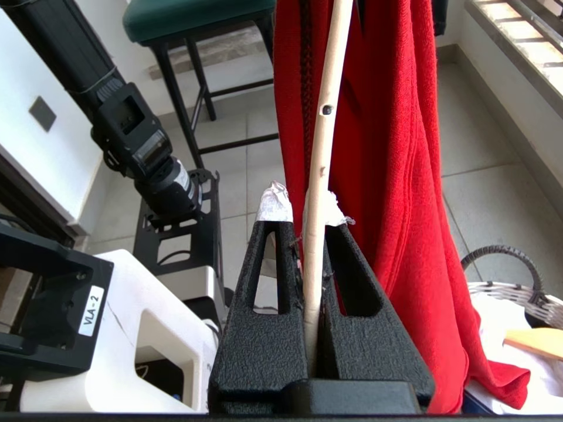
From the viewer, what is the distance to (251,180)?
1.380 m

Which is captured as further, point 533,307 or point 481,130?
point 481,130

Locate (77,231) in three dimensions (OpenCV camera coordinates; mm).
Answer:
(-720, 71, 1314)

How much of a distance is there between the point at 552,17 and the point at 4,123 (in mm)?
1526

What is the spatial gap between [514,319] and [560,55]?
0.764m

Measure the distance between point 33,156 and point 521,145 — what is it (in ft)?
4.845

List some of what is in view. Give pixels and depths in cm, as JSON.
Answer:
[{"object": "basket", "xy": [562, 305], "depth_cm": 56.1}]

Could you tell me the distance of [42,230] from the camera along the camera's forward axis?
1263 mm

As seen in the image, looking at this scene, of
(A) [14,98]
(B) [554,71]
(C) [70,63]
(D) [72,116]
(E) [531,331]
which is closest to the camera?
(C) [70,63]

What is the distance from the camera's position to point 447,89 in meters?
1.421

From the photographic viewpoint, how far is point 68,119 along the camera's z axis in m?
1.338

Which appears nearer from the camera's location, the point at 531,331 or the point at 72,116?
the point at 531,331

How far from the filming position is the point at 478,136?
48.74 inches

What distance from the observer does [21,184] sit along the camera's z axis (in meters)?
1.122

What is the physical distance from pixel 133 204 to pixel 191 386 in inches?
44.09

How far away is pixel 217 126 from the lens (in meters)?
1.612

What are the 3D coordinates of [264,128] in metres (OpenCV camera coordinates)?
(-0.067, -0.334, 1.526)

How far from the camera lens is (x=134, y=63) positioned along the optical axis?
1599mm
